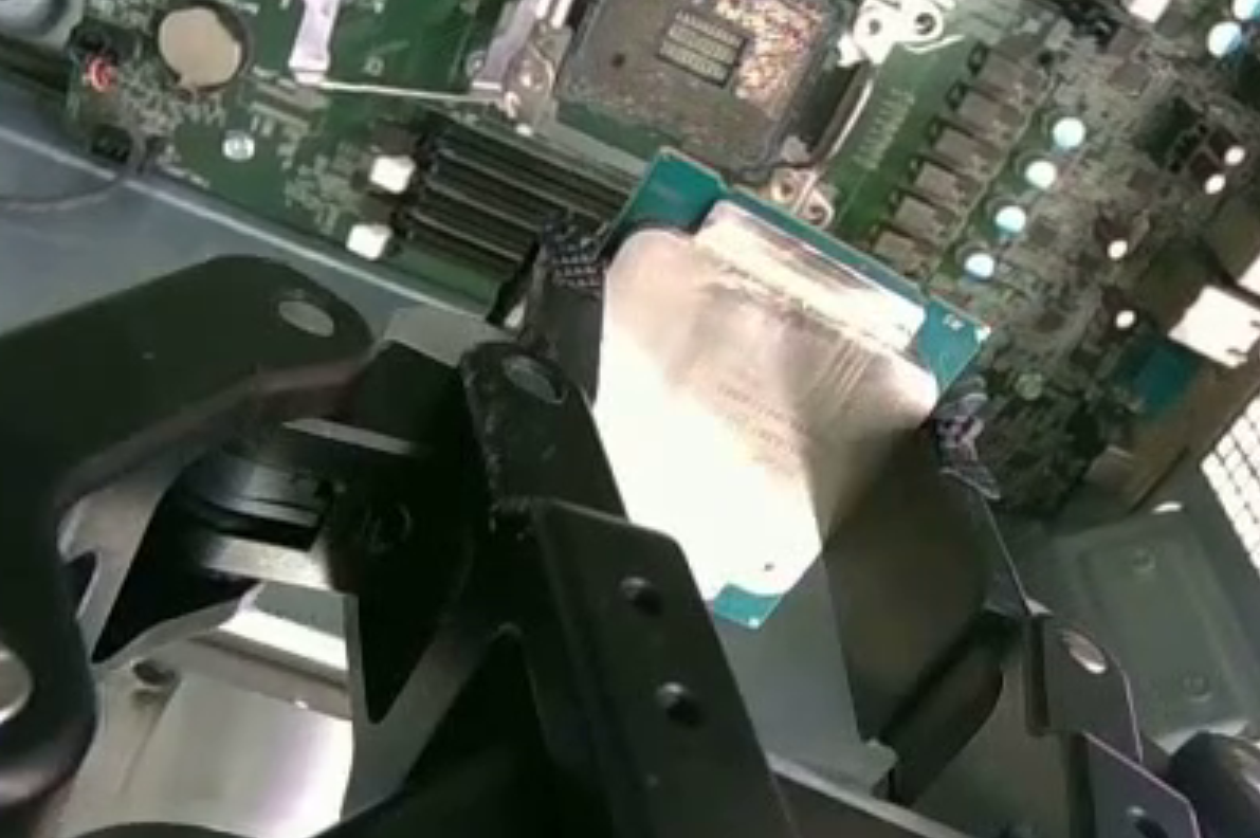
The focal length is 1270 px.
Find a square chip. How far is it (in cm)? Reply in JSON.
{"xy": [702, 46], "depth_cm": 30.9}
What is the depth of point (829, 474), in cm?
15.4
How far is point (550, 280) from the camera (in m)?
0.13
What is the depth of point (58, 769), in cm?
6.1
